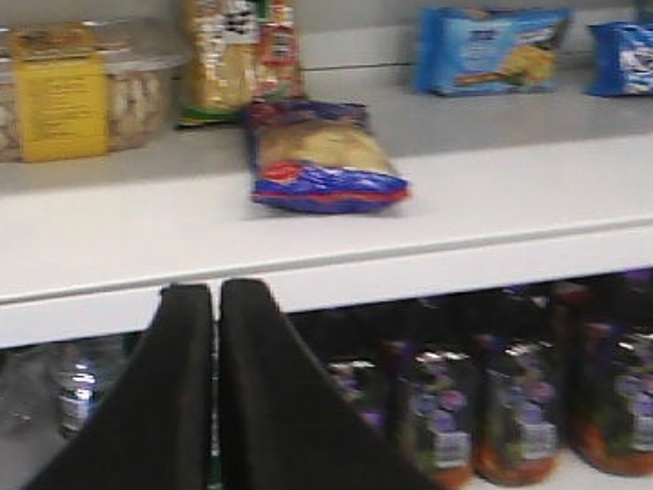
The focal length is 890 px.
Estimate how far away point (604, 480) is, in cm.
79.9
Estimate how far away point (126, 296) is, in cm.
56.3
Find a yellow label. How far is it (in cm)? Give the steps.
Pixel: (58, 71)
Opposite edges: (18, 96), (105, 86)
Span in the image = √((105 - 18)² + (96 - 86)²) = 88 px
True span ≈ 7.0 cm
Distance from the camera = focal length · true span / span in the image = 890 · 7.0 / 88 = 70.8 cm
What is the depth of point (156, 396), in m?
0.086
